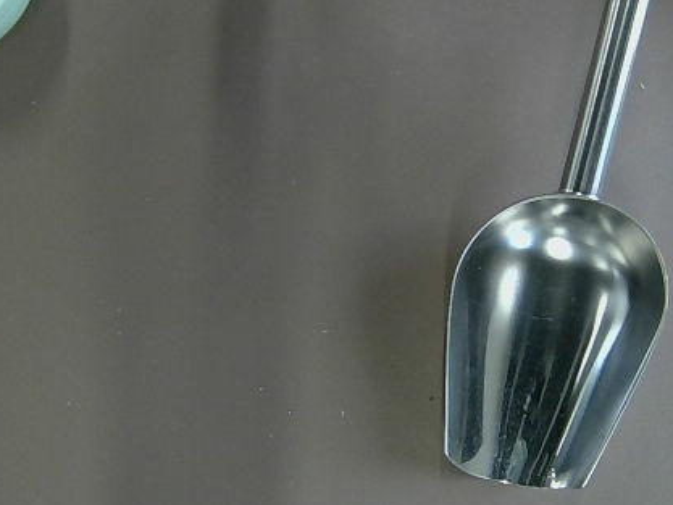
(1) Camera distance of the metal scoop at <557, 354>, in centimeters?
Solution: 34.7
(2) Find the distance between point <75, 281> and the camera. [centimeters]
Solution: 38.8
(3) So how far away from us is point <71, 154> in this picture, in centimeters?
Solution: 39.0
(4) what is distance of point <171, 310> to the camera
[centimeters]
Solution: 38.4
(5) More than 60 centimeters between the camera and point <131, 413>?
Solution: No.
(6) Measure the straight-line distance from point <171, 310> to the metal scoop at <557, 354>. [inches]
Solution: 7.6
